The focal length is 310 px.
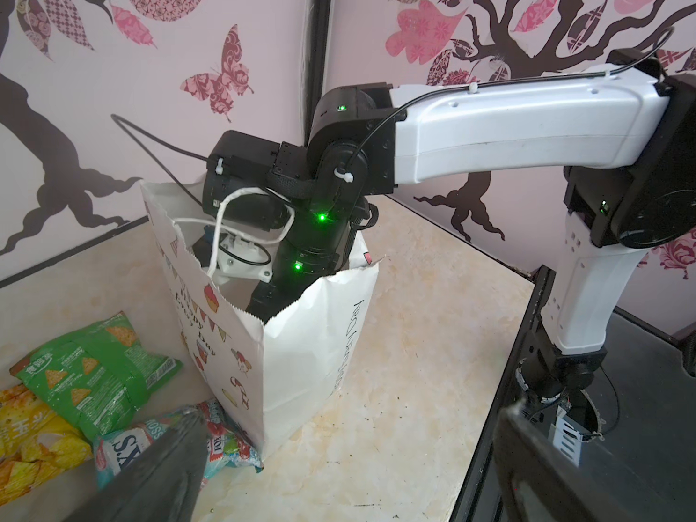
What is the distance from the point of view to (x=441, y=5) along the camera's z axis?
623 mm

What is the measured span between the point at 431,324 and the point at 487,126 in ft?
1.392

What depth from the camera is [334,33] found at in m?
0.792

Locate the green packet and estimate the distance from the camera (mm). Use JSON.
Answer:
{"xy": [97, 368], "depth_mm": 393}

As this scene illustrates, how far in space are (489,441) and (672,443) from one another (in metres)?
0.311

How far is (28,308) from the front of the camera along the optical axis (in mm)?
484

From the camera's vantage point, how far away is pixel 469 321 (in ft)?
2.002

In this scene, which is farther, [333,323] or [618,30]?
[618,30]

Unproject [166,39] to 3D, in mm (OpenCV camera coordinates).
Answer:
(-332, -380, 561)

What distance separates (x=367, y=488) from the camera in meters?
0.405

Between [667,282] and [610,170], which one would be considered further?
[667,282]

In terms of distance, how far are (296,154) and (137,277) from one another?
17.76 inches

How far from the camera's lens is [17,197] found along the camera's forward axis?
0.499 metres

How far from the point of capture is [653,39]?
0.477 metres

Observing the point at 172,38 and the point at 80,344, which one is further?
the point at 172,38

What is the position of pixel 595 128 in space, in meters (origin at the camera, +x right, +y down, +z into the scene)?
(0.176, -0.089, 0.221)

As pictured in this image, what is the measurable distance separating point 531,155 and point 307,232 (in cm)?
18.6

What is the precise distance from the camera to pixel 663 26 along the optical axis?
0.466m
